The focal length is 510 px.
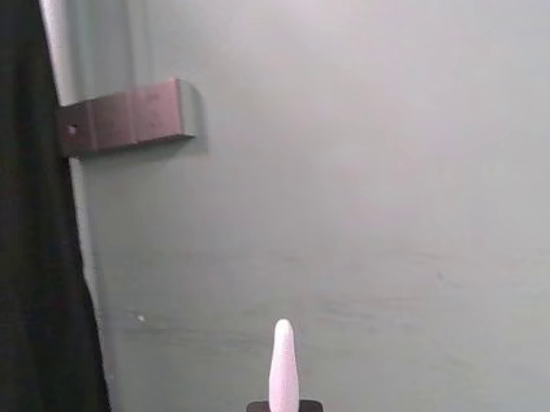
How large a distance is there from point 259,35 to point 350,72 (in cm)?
15.1

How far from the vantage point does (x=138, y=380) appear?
2.975 ft

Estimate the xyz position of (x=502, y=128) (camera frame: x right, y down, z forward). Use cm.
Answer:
(27.5, -9.4, 63.6)

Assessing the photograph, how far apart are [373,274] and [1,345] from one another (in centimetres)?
63.3

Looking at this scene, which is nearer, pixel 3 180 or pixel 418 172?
pixel 418 172

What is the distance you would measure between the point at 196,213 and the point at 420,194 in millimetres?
350

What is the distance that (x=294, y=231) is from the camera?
2.487ft

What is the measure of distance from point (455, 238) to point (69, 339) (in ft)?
2.170

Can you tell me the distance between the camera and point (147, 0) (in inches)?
32.75

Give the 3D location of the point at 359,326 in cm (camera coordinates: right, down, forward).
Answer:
(11.9, 17.2, 72.6)

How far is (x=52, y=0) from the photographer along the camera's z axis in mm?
892

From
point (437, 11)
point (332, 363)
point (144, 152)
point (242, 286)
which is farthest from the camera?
point (144, 152)

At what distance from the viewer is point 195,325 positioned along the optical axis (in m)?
0.844

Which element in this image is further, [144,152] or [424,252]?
[144,152]

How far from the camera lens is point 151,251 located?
0.873 m

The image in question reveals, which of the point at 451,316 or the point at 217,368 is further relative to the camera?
the point at 217,368

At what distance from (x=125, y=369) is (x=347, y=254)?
483 mm

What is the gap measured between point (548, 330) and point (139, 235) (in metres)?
0.628

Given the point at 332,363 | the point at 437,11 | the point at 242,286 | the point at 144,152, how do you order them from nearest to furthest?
1. the point at 437,11
2. the point at 332,363
3. the point at 242,286
4. the point at 144,152

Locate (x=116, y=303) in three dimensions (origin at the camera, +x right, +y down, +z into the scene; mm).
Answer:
(-290, 178, 915)

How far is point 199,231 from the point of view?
2.715 ft

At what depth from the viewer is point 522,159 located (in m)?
0.630

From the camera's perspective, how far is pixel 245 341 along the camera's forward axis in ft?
2.643
